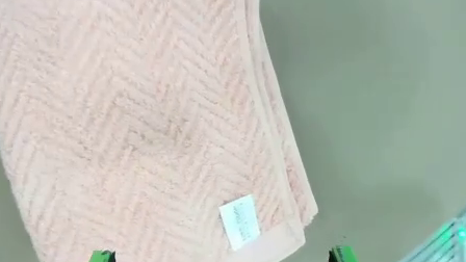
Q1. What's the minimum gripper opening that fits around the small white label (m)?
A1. 0.027

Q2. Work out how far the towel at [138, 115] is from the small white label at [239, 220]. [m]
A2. 0.105

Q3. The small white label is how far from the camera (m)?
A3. 0.271

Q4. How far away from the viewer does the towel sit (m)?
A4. 0.235

